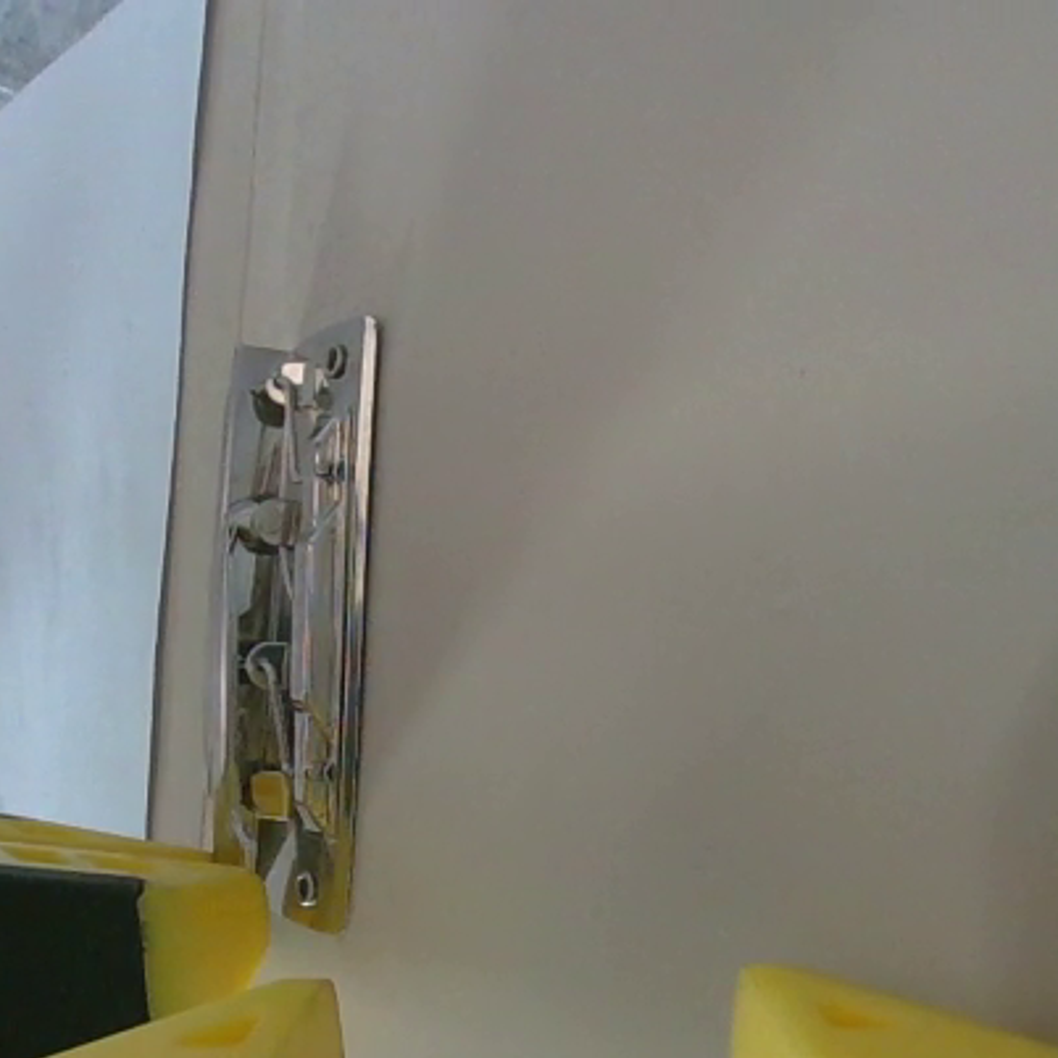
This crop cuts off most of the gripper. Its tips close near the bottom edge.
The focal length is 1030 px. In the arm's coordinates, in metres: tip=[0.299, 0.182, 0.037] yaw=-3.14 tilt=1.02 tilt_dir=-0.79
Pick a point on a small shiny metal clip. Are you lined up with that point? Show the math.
Small shiny metal clip: at (298, 461)
Going straight down, the gripper lands at: (701, 996)
Gap right in the image ~ -0.078 m
Gap up in the image ~ 0.082 m
Image right, in the arm's axes = (cos(yaw), sin(yaw)) = (cos(-3.14), sin(-3.14)) = (-1.000, -0.002)
Image up, in the arm's axes = (-sin(yaw), cos(yaw)) = (0.002, -1.000)
Move = gap right * image right + gap up * image up = -0.078 * (-1.000, -0.002) + 0.082 * (0.002, -1.000) = (0.078, -0.082) m
Goal = tip + move = (0.299, 0.182) + (0.078, -0.082) = (0.377, 0.100) m
Distance to move = sqrt(0.078**2 + (-0.082)**2) = 0.113 m
Lined up (within 0.02 m)? 0.113 >= 0.02, so no
